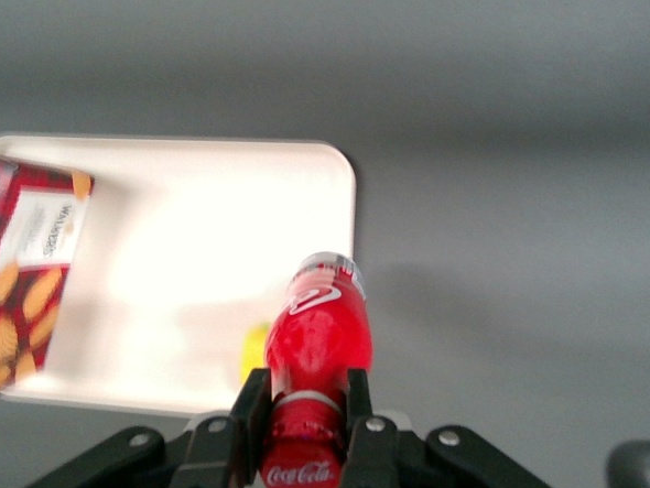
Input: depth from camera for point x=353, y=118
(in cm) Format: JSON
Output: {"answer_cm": 39.4}
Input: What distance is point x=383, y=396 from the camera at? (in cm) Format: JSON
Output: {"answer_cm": 39.8}
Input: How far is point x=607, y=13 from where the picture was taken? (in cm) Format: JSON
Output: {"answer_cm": 36.8}
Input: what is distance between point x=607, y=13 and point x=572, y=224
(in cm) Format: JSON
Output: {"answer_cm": 18.7}
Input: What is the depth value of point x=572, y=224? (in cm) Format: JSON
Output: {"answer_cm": 37.6}
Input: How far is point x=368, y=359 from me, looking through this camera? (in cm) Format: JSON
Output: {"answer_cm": 16.7}
